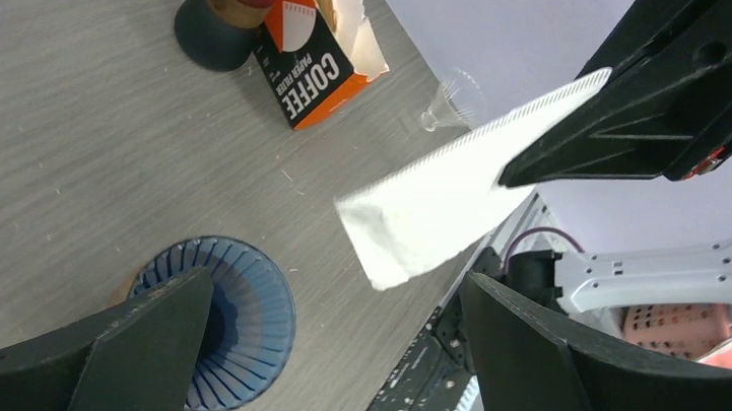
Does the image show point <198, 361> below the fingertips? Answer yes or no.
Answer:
yes
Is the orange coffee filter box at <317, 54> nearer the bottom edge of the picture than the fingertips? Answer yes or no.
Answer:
no
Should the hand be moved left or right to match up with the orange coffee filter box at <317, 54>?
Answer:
left
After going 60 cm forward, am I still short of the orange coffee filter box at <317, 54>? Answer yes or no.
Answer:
no
